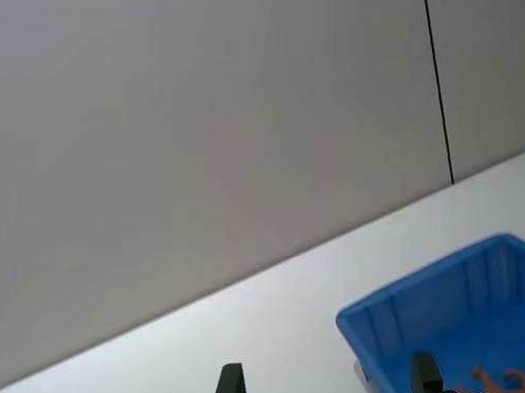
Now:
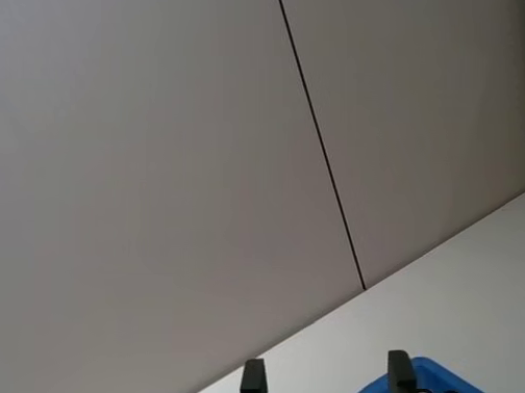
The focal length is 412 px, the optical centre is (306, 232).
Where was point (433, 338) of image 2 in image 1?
[518, 229]
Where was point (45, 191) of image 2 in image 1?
[174, 61]
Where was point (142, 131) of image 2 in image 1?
[258, 5]
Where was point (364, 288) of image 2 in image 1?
[452, 181]
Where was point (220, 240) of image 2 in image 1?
[321, 120]
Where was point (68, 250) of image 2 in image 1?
[192, 116]
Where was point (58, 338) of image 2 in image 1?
[182, 194]
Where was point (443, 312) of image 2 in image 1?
out of view
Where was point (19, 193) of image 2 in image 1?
[154, 61]
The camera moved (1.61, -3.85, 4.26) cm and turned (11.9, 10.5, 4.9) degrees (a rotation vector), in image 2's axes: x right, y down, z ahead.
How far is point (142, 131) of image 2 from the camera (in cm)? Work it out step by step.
Same point in image 1: (258, 5)
Lens distortion: small
Corrected for the turn = (258, 5) rotated by (-11.9, -10.5, -4.9) degrees = (171, 107)
Shift in x = 171 − 142 = 29 px
Pixels from centre = 171 − 306 = -135 px
Depth = (focal length × move right − pixels from centre × move ahead) / shift = (412 × 1.61 − (-135) × 4.26) / 29 = (663.32 − (-575.1)) / 29 = 1238.42 / 29 = 42.7 cm
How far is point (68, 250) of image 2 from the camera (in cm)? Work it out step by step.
Same point in image 1: (192, 116)
Lens distortion: small
Corrected for the turn = (192, 116) rotated by (-11.9, -10.5, -4.9) degrees = (104, 213)
Shift in y = 213 − 250 = -37 px
Pixels from centre = 213 − 232 = -19 px
Depth = (focal length × move down − pixels from centre × move ahead) / shift = (412 × (-3.85) − (-19) × 4.26) / (-37) = (-1586.2 − (-80.94)) / (-37) = -1505.26 / (-37) = 40.7 cm
